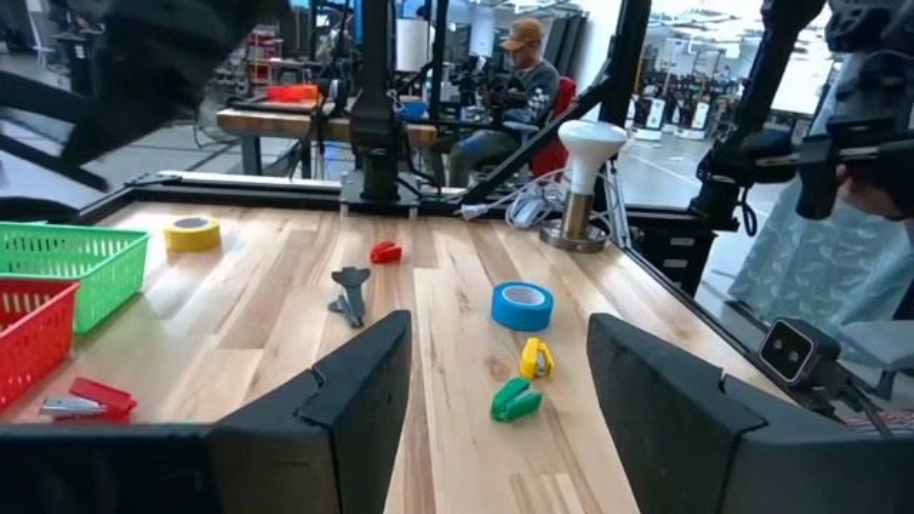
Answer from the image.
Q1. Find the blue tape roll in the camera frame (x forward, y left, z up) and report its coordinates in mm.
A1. [475, -63, -38]

